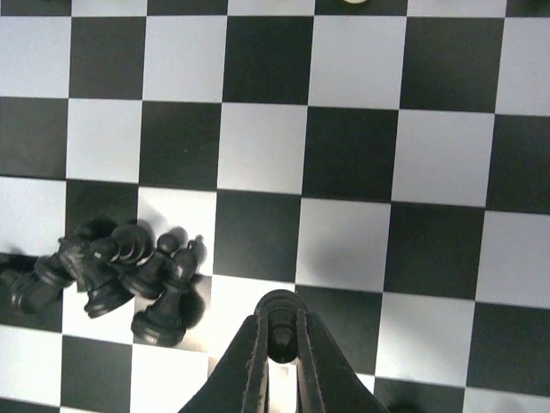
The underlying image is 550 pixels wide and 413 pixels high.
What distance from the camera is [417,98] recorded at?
0.120m

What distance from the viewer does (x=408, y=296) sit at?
12.3 centimetres

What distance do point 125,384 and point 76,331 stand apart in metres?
0.030

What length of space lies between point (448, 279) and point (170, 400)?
116 millimetres

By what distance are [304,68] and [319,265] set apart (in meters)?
0.071

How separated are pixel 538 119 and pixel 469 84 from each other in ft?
0.083

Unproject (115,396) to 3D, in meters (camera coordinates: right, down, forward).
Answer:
(-0.065, 0.078, 0.140)

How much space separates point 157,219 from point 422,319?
104 millimetres

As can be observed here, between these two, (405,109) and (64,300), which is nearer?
(405,109)

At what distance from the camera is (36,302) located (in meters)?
0.130

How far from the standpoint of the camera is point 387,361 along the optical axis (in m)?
0.125

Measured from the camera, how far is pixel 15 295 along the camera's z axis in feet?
0.409

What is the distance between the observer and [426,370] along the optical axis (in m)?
0.124

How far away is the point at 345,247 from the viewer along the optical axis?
0.411 feet

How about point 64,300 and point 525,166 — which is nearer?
point 525,166

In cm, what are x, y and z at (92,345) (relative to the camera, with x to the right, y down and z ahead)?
(-7.5, 5.7, 14.0)

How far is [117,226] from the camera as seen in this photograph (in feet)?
0.446

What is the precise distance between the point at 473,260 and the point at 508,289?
0.051 ft

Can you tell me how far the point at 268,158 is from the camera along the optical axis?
12.7cm

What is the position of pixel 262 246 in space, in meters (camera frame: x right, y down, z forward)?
(-0.005, 0.015, 0.129)
